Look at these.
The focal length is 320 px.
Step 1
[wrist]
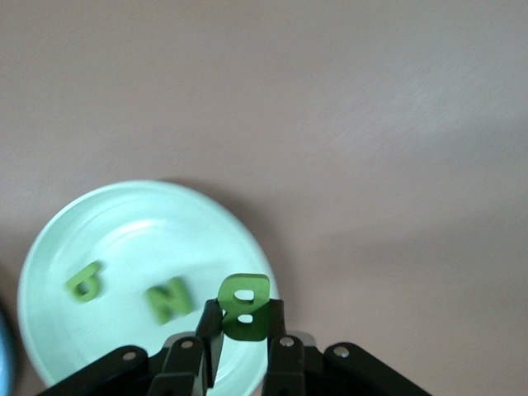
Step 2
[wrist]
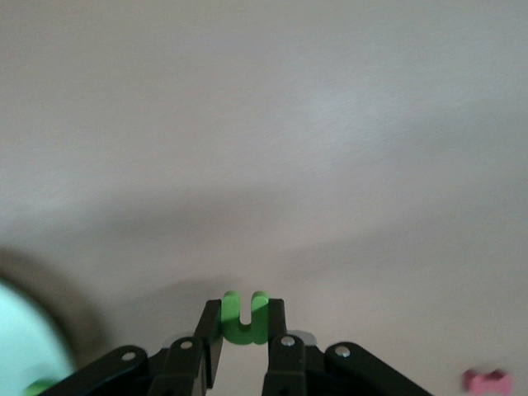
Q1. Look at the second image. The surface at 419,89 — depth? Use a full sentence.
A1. The depth of the surface at 419,89 is 0.209 meters.

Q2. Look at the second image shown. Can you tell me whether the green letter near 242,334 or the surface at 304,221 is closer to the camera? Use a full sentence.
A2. Checking the green letter near 242,334 against the surface at 304,221, the one with less depth is the green letter near 242,334.

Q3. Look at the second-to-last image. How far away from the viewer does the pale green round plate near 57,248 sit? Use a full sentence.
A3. The distance from the camera to the pale green round plate near 57,248 is 0.249 meters.

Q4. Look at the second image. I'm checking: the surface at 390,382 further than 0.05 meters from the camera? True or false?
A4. true

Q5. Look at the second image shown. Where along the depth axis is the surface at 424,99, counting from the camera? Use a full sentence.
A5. From the look of it, the surface at 424,99 is 0.210 meters from the camera.

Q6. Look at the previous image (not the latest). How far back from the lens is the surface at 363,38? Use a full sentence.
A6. The distance between the lens and the surface at 363,38 is 0.225 meters.

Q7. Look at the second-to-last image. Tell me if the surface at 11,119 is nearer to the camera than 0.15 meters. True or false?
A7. false

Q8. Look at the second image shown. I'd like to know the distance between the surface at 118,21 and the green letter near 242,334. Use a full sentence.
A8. Going straight from the surface at 118,21 to the green letter near 242,334 covers 0.201 meters.

